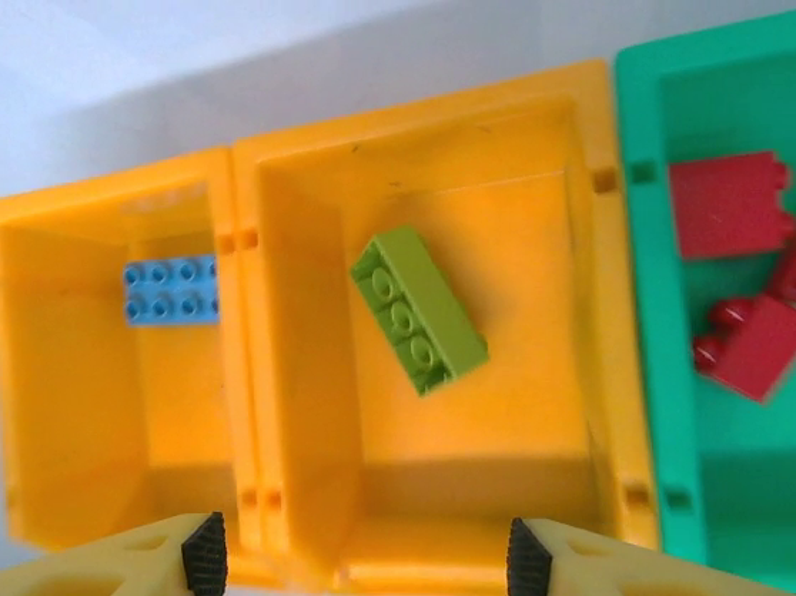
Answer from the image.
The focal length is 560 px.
so is the red lego at [728, 214] more than 300 millimetres from the fingertips in a straight line or what?
A: No B: Yes
=> A
Using the wrist camera's axes, express the position of the red lego at [728, 214] relative to the blue brick at [167, 291] as left/right, up/down and forward/back distances.
A: right: 214 millimetres, then up: 18 millimetres, then back: 86 millimetres B: left: 214 millimetres, then up: 18 millimetres, then back: 86 millimetres
=> A
